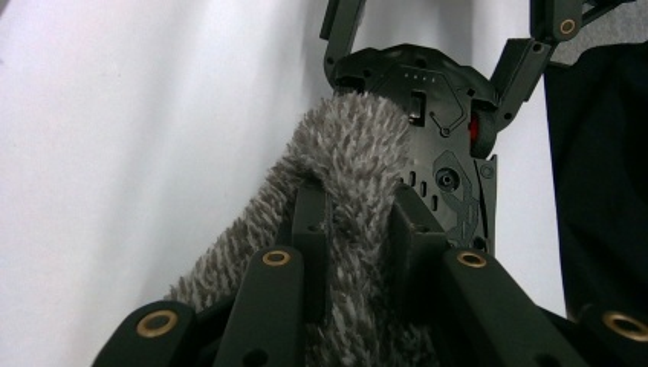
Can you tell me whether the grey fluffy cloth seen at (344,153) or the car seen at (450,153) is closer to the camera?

grey fluffy cloth

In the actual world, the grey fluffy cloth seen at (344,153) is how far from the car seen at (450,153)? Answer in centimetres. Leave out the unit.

6.8

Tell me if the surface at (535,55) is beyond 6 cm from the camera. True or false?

True.

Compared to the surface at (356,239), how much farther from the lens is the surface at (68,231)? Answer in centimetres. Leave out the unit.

5.8

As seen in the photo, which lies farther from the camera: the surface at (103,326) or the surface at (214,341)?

surface at (103,326)

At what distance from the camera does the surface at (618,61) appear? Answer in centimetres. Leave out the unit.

28.8

